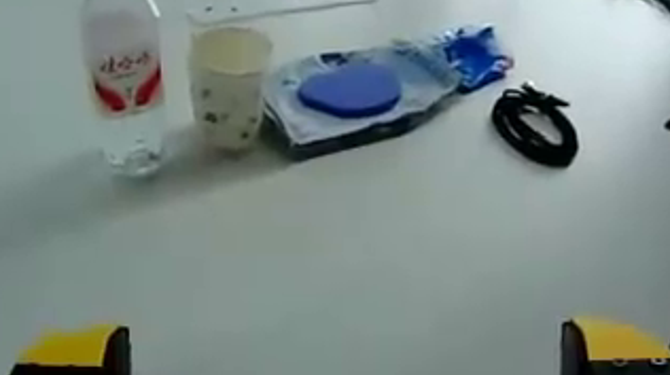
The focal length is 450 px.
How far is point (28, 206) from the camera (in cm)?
26.4
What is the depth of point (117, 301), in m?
0.231
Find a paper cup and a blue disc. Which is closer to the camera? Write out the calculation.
Paper cup: at (232, 58), depth ≈ 33.4 cm
Blue disc: at (359, 90), depth ≈ 43.5 cm
Compare the depths: 33.4 < 43.5
Closer to the camera: paper cup
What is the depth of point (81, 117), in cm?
35.1
